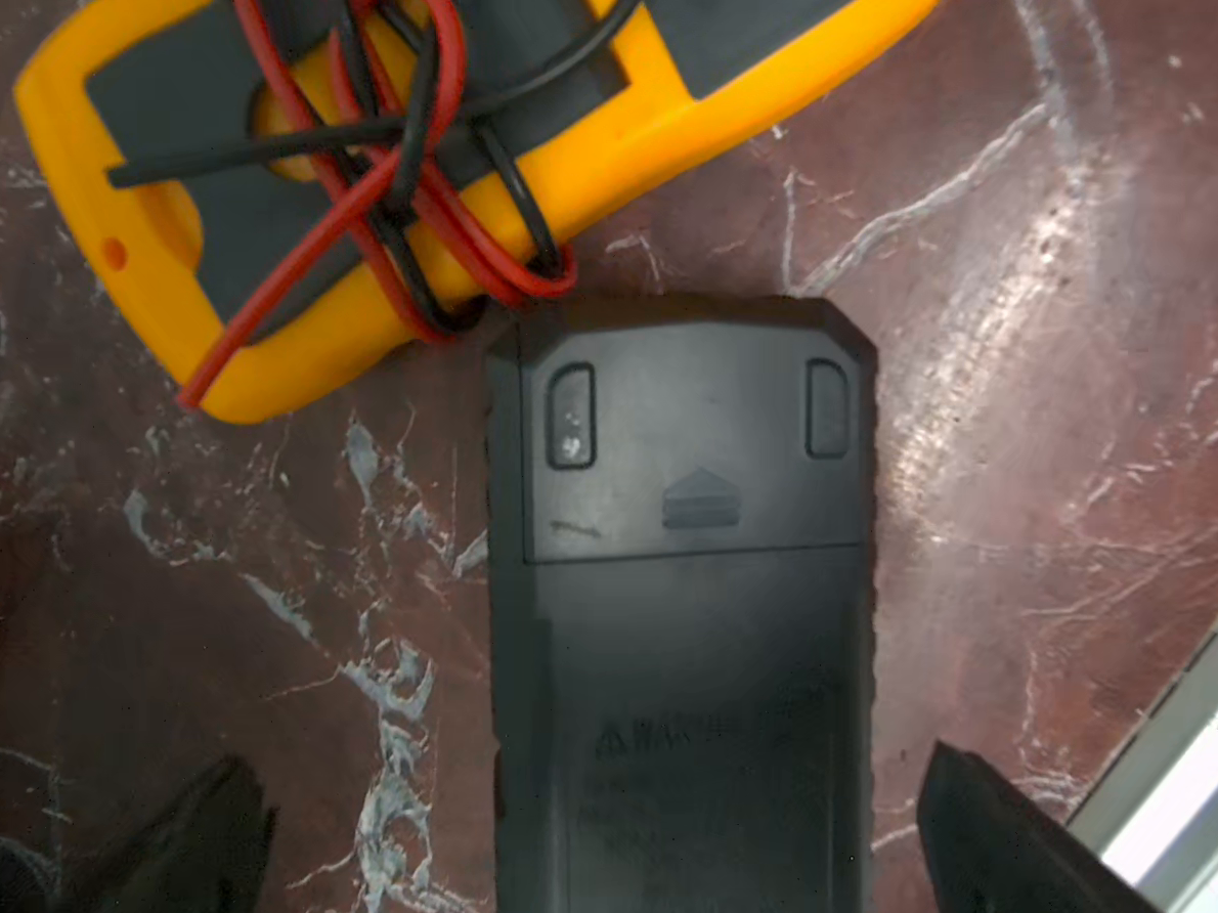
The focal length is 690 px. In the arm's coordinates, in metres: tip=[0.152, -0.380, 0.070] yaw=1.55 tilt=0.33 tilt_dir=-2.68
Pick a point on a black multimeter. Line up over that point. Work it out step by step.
Black multimeter: at (677, 633)
Spot straight below the gripper: (607, 720)
Error right in the image: about 0.010 m
Error up in the image: about 0.012 m
Image right, in the arm's axes = (cos(yaw), sin(yaw)) = (cos(1.55), sin(1.55)) = (0.021, 1.000)
Image up, in the arm's axes = (-sin(yaw), cos(yaw)) = (-1.000, 0.021)
Move = error right * image right + error up * image up = 0.010 * (0.021, 1.000) + 0.012 * (-1.000, 0.021) = (-0.012, 0.010) m
New position = tip + move = (0.152, -0.380) + (-0.012, 0.010) = (0.140, -0.370) m
Length of the move = sqrt((-0.012)^2 + 0.010^2) = 0.016 m
Lined up to begin with (within 0.02 m)? 0.016 < 0.02, so yes
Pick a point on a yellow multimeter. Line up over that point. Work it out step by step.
Yellow multimeter: at (544, 13)
Spot straight below the gripper: (607, 720)
Error right in the image: about -0.010 m
Error up in the image: about 0.099 m
Image right, in the arm's axes = (cos(yaw), sin(yaw)) = (cos(1.55), sin(1.55)) = (0.021, 1.000)
Image up, in the arm's axes = (-sin(yaw), cos(yaw)) = (-1.000, 0.021)
Move = error right * image right + error up * image up = -0.010 * (0.021, 1.000) + 0.099 * (-1.000, 0.021) = (-0.099, -0.008) m
New position = tip + move = (0.152, -0.380) + (-0.099, -0.008) = (0.053, -0.388) m
Length of the move = sqrt((-0.099)^2 + (-0.008)^2) = 0.099 m
Lined up to begin with (within 0.02 m)? 0.099 >= 0.02, so no
